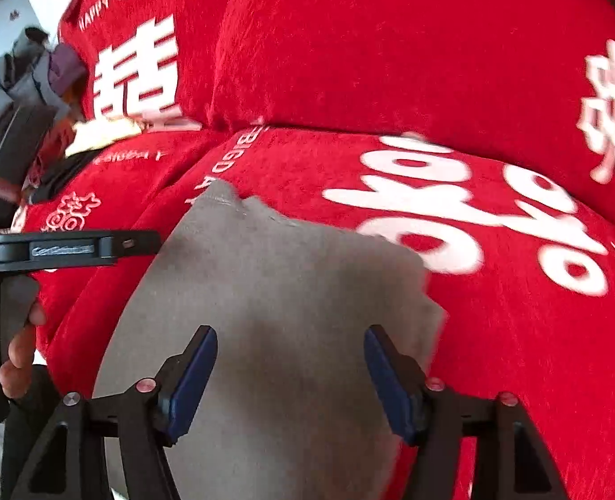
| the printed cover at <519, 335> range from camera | 15.7 cm |
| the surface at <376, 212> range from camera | 25.9 cm |
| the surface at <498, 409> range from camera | 6.1 cm |
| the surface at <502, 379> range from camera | 14.2 cm |
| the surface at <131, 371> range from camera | 14.9 cm |
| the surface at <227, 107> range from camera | 40.8 cm |
